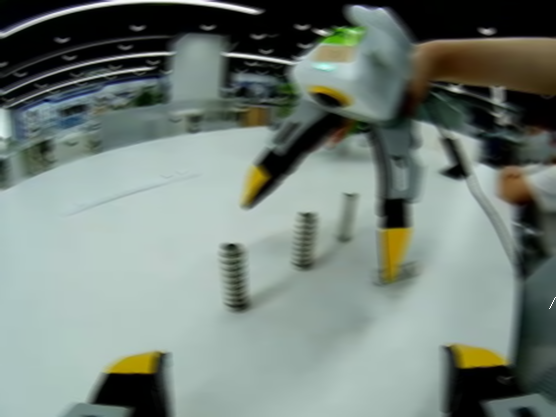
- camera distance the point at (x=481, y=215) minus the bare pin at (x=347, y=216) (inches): 5
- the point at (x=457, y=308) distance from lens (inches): 7
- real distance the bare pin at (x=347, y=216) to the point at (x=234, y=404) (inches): 9
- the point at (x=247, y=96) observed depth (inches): 227
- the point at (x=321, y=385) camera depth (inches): 5
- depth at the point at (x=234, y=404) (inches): 5
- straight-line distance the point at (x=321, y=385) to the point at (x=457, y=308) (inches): 6
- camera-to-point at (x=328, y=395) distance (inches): 5
